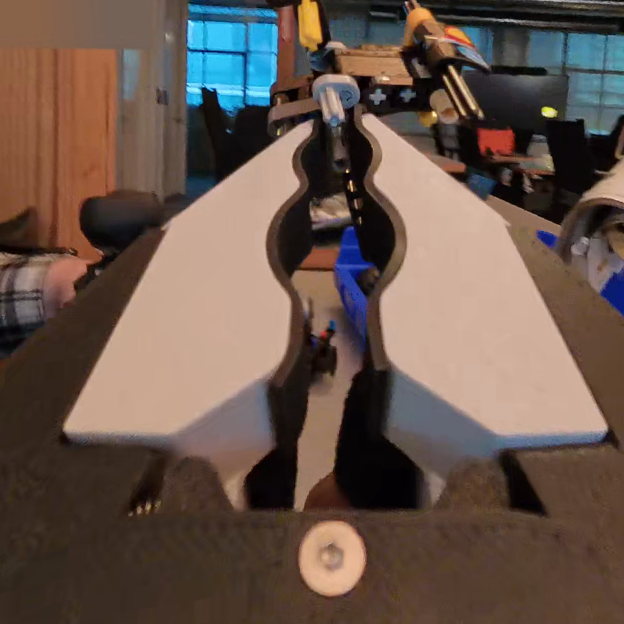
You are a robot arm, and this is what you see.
The small black lego assembly @ <364, 72> nearer to the lens than the point at <413, 408>?
=> No
Which would the camera see as farther away: the point at <81, 87> or the point at <569, 397>?
=> point at <81, 87>
Does the point at <190, 329> appear closer to the camera than the point at <523, 218> in this picture?
=> Yes
